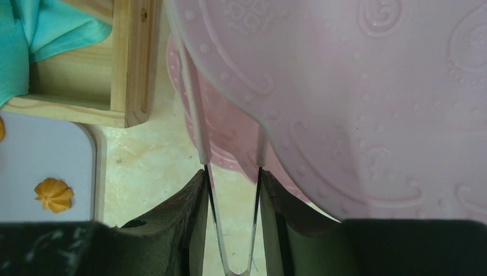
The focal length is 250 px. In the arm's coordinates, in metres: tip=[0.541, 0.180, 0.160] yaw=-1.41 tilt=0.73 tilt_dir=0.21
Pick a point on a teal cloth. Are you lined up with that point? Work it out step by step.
Teal cloth: at (46, 29)
Spot straight below the gripper: (244, 140)
Gap right in the picture ≈ -0.197 m
Gap up in the picture ≈ 0.114 m
Picture right, in the arm's axes = (cos(yaw), sin(yaw)) = (cos(-1.41), sin(-1.41)) = (0.160, -0.987)
Picture up, in the arm's axes = (-sin(yaw), cos(yaw)) = (0.987, 0.160)
Move = gap right × picture right + gap up × picture up = -0.197 × (0.160, -0.987) + 0.114 × (0.987, 0.160) = (0.081, 0.213) m
Goal = tip + move = (0.541, 0.180) + (0.081, 0.213) = (0.622, 0.393) m
Length of the move = √(0.081² + 0.213²) = 0.228 m
Lined up (within 0.02 m)? 0.228 ≥ 0.02, so no
